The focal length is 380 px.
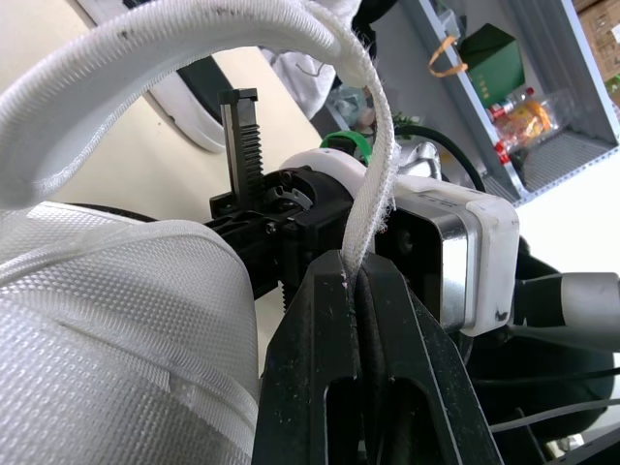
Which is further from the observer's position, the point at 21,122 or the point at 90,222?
the point at 90,222

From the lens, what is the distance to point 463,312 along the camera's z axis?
11.2cm

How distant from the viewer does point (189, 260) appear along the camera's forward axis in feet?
0.331

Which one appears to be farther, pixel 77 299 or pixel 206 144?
pixel 206 144

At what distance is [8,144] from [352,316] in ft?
0.210

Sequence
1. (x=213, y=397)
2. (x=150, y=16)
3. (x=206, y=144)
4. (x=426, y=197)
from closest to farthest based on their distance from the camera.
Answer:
(x=150, y=16) < (x=213, y=397) < (x=426, y=197) < (x=206, y=144)

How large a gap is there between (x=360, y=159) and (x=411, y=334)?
0.379 ft

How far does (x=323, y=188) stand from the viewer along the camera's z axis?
147 millimetres

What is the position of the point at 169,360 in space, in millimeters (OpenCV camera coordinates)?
(-29, 27, 77)

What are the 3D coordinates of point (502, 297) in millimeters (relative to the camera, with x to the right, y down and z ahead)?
(58, 20, 113)

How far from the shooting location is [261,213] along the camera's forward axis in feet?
0.469

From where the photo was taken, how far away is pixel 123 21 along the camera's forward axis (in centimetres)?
5.7

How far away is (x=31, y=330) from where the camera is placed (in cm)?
6.5

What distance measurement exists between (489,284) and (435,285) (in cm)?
1.6

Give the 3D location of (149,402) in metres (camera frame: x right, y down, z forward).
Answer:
(-0.031, 0.032, 0.071)

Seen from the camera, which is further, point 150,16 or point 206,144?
point 206,144

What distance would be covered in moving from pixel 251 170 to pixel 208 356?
0.082m

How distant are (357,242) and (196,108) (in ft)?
0.666

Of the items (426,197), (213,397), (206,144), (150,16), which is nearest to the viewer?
(150,16)

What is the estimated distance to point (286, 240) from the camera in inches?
5.26

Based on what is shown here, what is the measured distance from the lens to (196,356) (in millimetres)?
83

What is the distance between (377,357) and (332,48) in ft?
0.183

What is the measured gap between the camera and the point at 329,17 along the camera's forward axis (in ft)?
0.227
